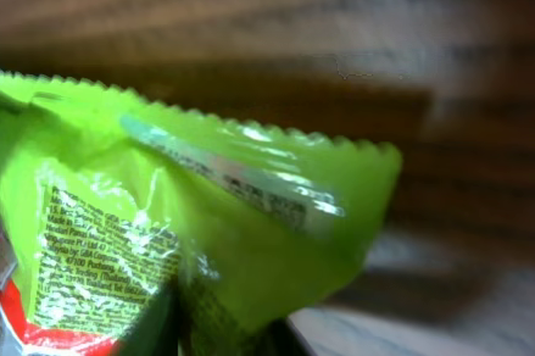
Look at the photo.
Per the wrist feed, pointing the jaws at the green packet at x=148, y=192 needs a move up.
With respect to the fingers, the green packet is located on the left.
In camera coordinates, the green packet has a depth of 8.5 cm.
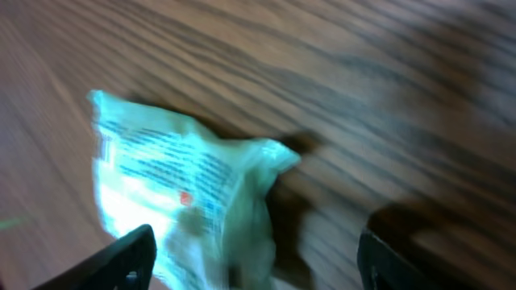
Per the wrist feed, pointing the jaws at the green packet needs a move up.
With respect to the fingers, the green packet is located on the left.
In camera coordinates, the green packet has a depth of 10.3 cm.
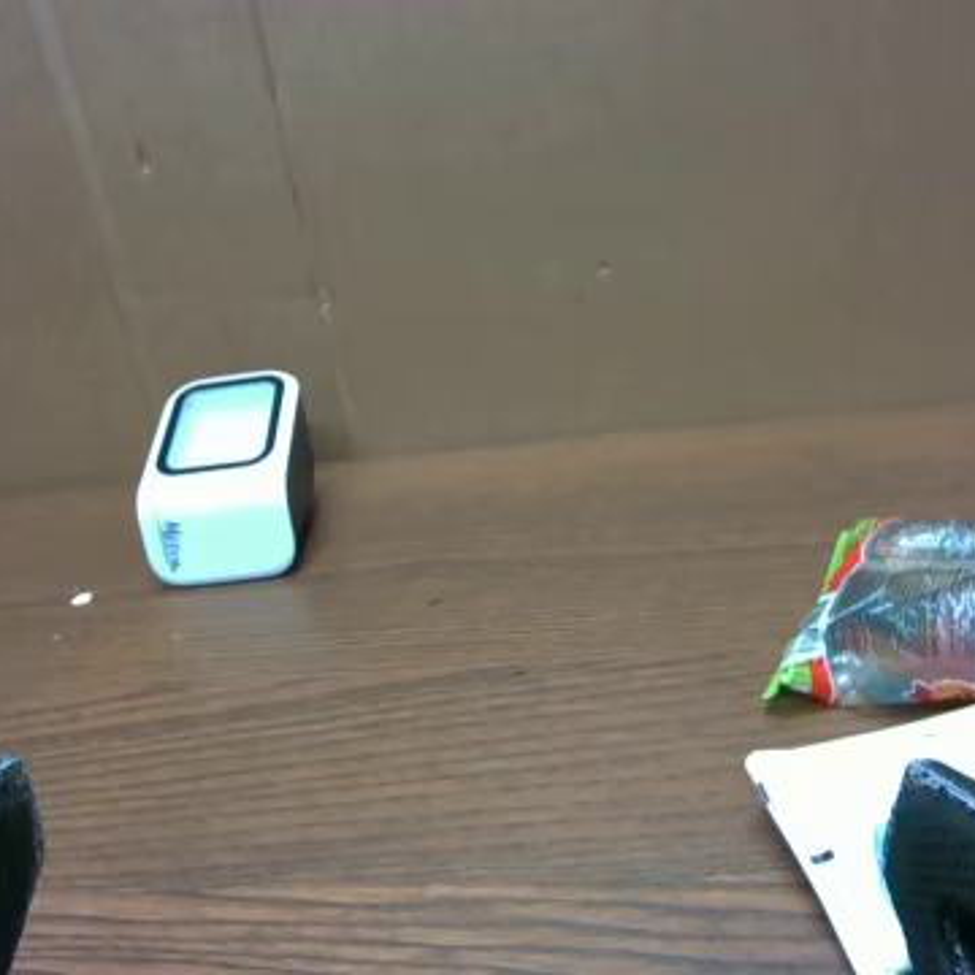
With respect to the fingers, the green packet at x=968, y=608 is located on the right.
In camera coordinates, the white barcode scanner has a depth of 50.3 cm.
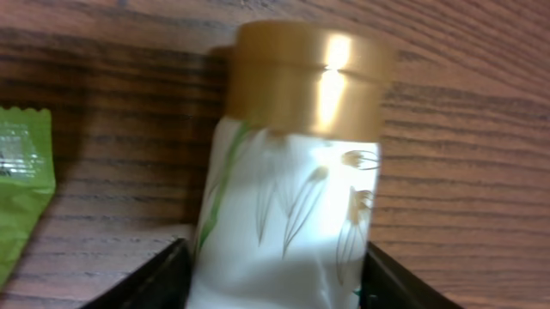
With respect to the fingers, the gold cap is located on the right.
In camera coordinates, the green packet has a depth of 8.1 cm.
